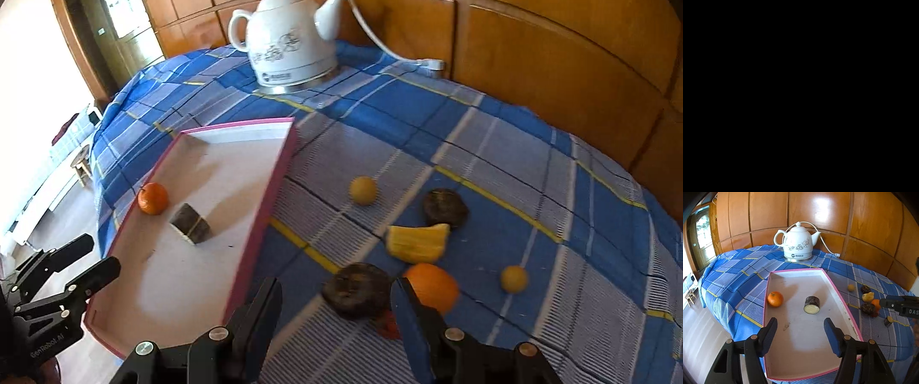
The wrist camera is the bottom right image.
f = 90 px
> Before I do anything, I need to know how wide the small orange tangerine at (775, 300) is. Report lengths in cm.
I'd estimate 4.0 centimetres.
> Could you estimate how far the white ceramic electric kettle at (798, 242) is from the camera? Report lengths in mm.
Estimated at 356 millimetres.
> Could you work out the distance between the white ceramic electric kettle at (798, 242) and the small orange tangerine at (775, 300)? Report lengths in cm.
My estimate is 29.5 centimetres.
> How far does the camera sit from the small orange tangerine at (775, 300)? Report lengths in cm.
It's about 20.4 centimetres away.
